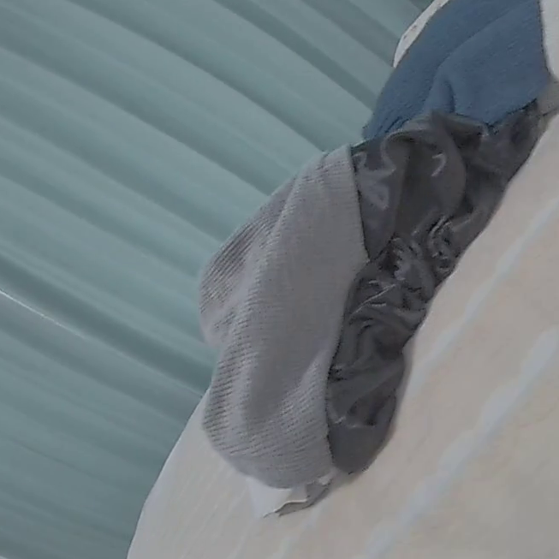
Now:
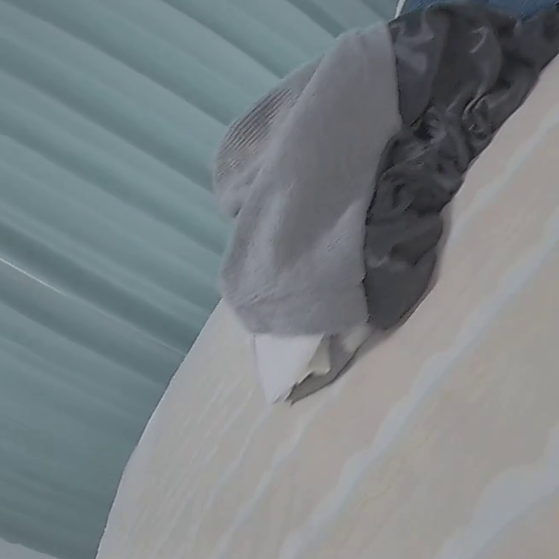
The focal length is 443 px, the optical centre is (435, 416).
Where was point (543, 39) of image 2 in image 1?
[509, 148]
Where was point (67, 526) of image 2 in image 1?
[88, 556]
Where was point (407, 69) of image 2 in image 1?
[369, 204]
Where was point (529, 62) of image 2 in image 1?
[494, 176]
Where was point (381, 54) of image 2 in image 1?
[343, 191]
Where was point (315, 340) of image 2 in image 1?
[287, 490]
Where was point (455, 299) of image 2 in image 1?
[408, 463]
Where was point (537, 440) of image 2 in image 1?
out of view
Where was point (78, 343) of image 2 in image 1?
[96, 382]
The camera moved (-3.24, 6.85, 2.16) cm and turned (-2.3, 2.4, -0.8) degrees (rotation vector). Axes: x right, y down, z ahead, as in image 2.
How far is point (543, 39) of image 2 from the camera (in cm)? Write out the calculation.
Match in image 1: (509, 148)
Lens distortion: too large to triangulate
Depth ≈ 24.7 cm
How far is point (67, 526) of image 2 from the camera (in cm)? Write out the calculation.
Match in image 1: (88, 556)
Lens distortion: too large to triangulate
Depth ≈ 183.8 cm
